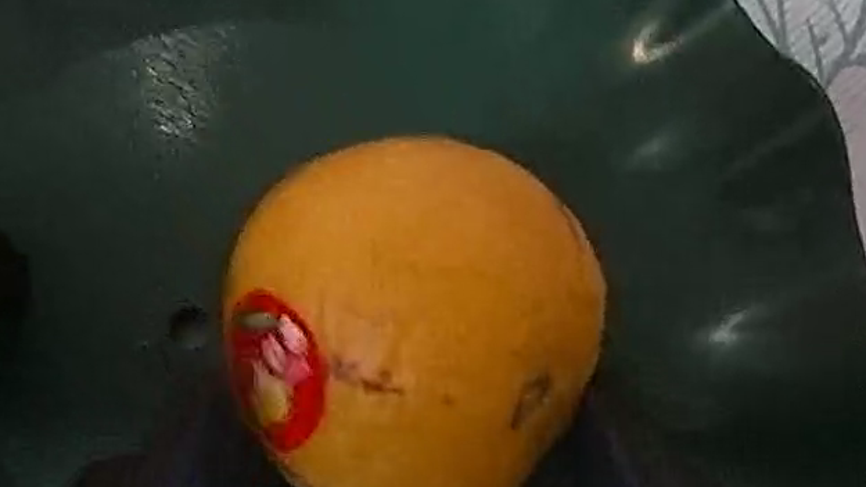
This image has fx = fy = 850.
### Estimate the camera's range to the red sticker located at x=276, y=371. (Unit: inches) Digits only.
3.7

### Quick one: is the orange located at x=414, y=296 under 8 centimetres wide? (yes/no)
yes

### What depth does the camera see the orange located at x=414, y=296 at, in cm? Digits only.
8.8

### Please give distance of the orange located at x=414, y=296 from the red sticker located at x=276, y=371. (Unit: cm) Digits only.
1.9

